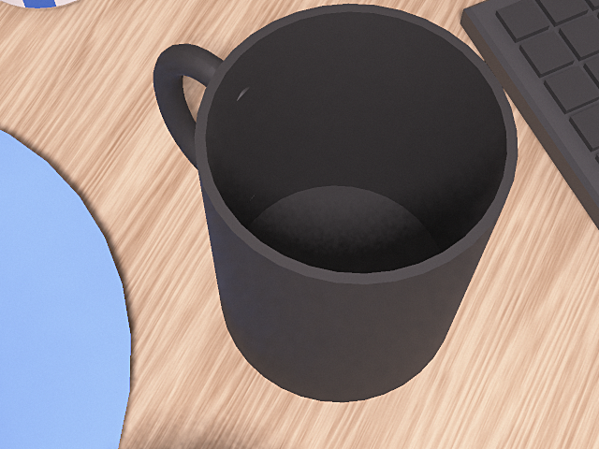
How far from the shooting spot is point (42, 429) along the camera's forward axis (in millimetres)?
343

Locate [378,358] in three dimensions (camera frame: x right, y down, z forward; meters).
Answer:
(0.025, 0.043, 0.316)

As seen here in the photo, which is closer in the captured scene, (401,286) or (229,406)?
(401,286)

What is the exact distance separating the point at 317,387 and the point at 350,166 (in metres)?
0.086

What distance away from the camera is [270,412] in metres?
0.358

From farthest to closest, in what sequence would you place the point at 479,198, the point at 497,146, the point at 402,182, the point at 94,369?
the point at 402,182 → the point at 94,369 → the point at 479,198 → the point at 497,146

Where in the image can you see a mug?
(343, 189)

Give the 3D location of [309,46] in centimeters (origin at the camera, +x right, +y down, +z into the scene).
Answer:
(0.3, -5.5, 30.5)

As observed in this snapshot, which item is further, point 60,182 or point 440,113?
point 60,182

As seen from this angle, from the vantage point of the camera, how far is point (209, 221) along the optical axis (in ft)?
0.943

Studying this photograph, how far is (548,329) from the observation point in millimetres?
372

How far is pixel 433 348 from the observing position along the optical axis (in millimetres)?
347

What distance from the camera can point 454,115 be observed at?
1.026 feet

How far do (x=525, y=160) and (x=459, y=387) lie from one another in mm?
100

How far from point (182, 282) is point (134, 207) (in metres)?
0.038

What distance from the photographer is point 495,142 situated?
0.288m

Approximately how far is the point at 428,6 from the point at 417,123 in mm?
120

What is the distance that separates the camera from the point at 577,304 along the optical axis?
0.377m
